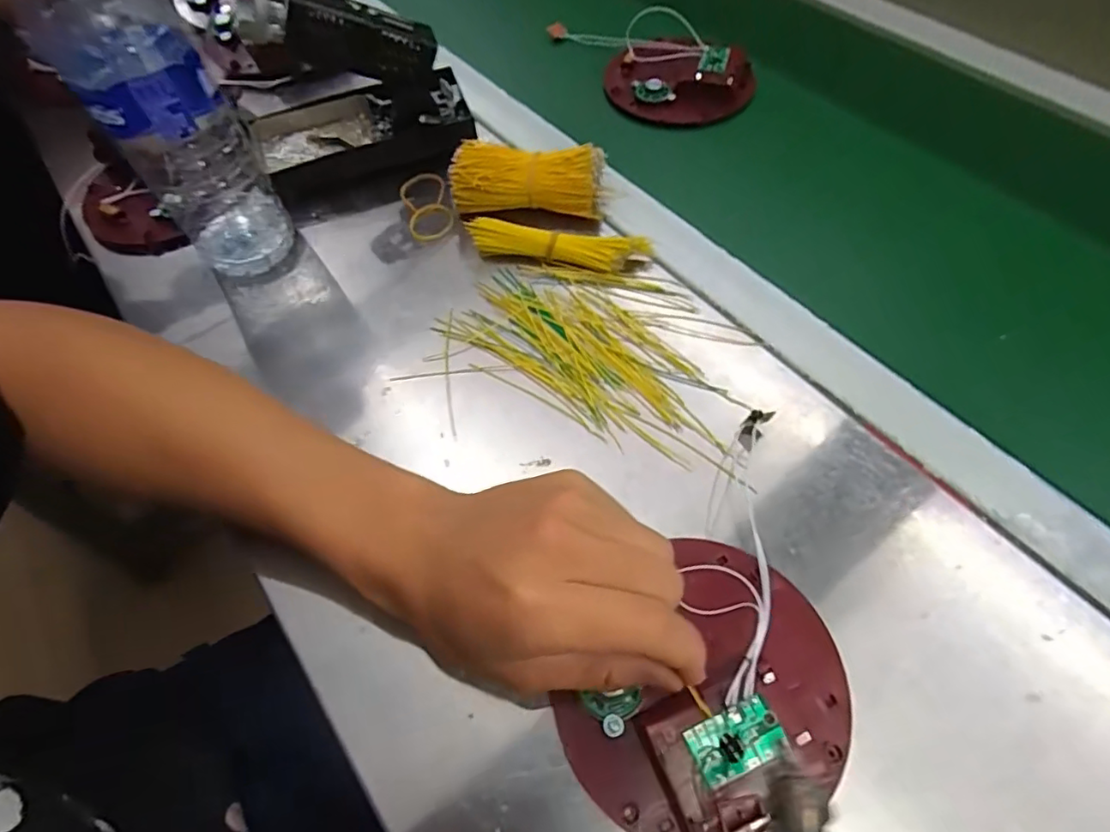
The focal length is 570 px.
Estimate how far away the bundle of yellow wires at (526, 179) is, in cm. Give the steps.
Endpoints: (449, 176), (601, 182)
Physical size ≈ 10.3 cm
Size in pixels = √((601 - 449)² + (182 - 176)²) = 152 px
Distance from the camera = focal length × physical size / size in pixels = 570 × 10.3 / 152 = 38.6 cm
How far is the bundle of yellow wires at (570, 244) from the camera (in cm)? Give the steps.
Endpoints: (466, 230), (653, 254)
Physical size ≈ 12.4 cm
Size in pixels = √((653 - 466)² + (254 - 230)²) = 189 px
Distance from the camera = focal length × physical size / size in pixels = 570 × 12.4 / 189 = 37.4 cm
